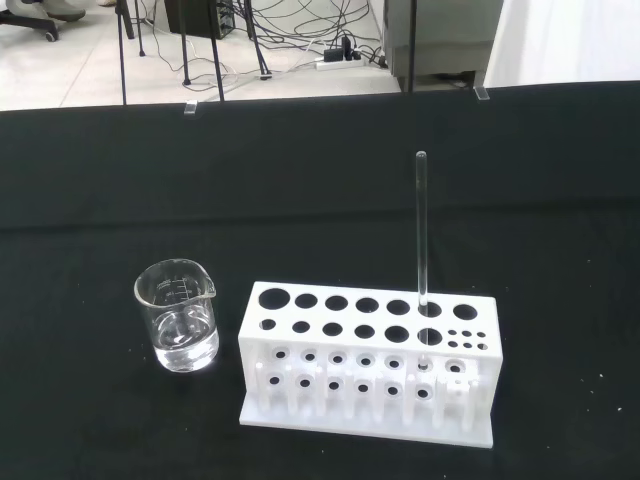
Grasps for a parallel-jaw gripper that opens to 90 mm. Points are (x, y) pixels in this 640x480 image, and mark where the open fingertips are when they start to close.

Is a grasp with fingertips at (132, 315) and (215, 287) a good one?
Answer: Yes

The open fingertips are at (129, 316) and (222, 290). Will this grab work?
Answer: Yes

